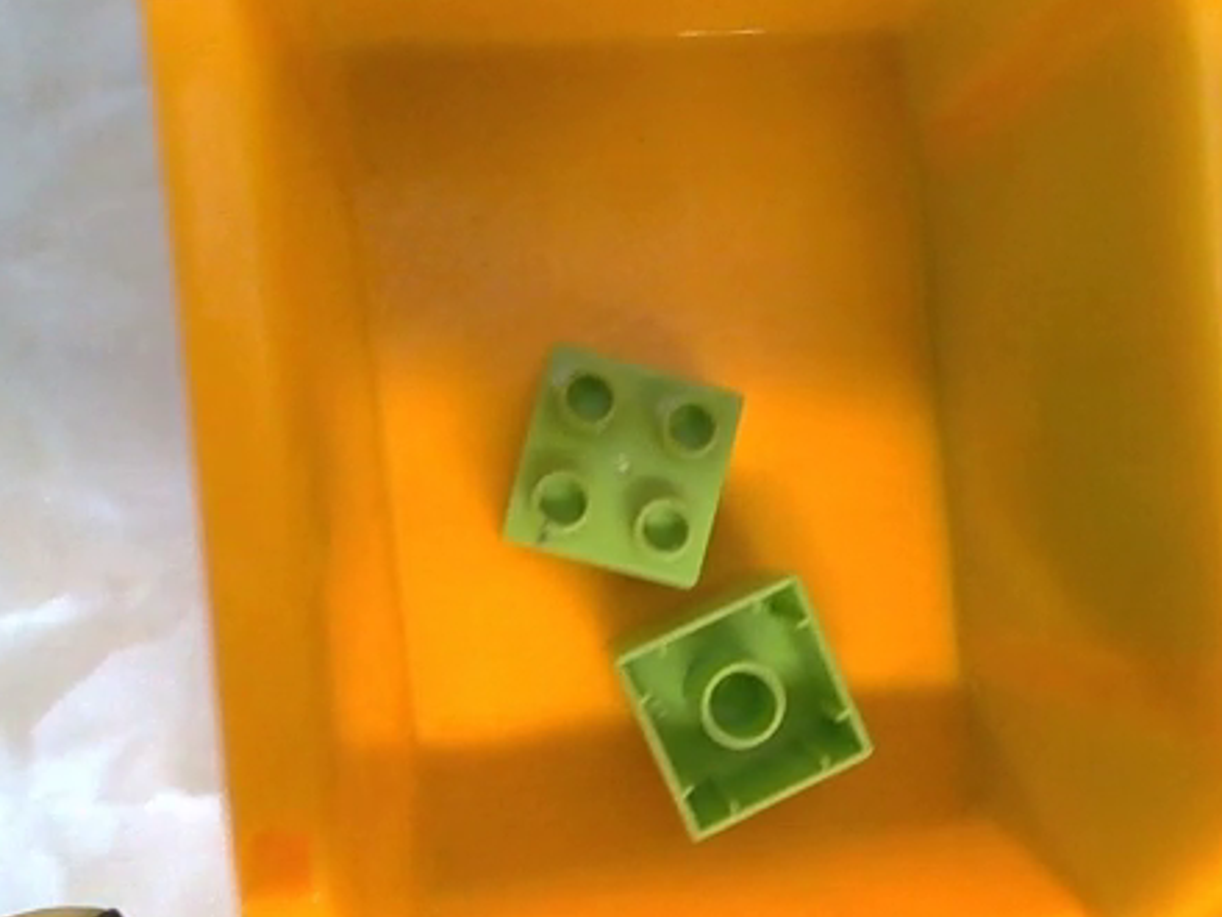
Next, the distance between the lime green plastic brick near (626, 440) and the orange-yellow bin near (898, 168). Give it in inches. 2.9in
